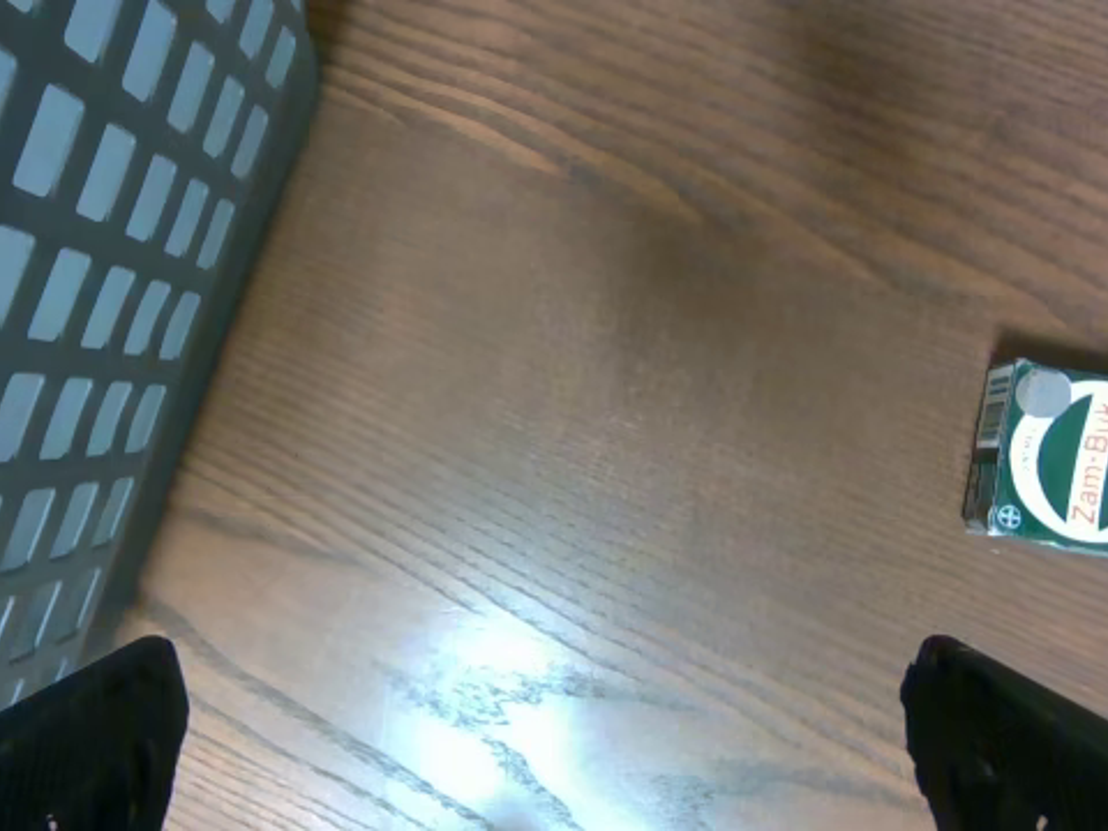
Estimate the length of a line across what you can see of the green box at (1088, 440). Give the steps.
True size ≈ 6.2 cm
Edge pixels: (1068, 551), (1100, 374)
Size in the image = √((1100 − 1068)² + (551 − 374)²) = 180 px
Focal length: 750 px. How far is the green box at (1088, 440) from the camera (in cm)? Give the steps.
Depth = focal length × true size ÷ size in the image = 750 × 6.2 ÷ 180 = 25.8 cm
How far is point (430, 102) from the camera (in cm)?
31.9
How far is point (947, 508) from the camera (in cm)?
28.5
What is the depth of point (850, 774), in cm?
28.4
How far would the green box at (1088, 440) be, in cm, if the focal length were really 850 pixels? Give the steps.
Depth = focal length × true size ÷ size in the image = 850 × 6.2 ÷ 180 = 29.3 cm
